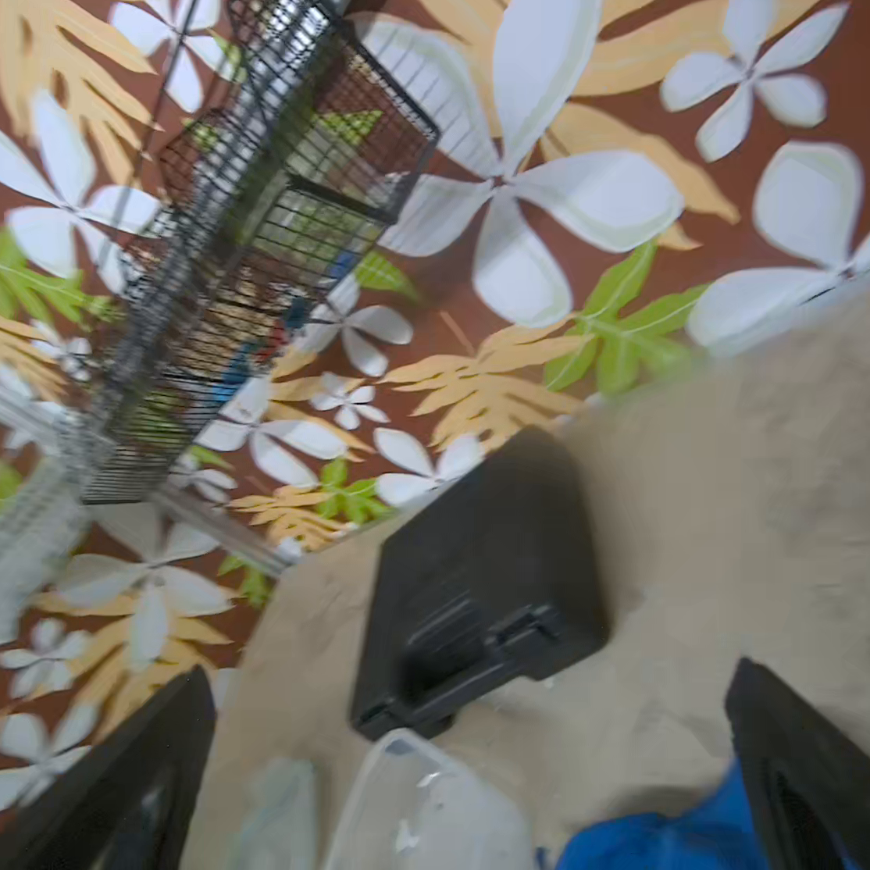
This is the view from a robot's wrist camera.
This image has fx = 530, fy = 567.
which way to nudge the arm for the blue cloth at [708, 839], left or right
Right

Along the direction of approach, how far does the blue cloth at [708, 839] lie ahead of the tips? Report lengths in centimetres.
6.5 cm

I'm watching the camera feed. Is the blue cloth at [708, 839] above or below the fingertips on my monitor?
Below

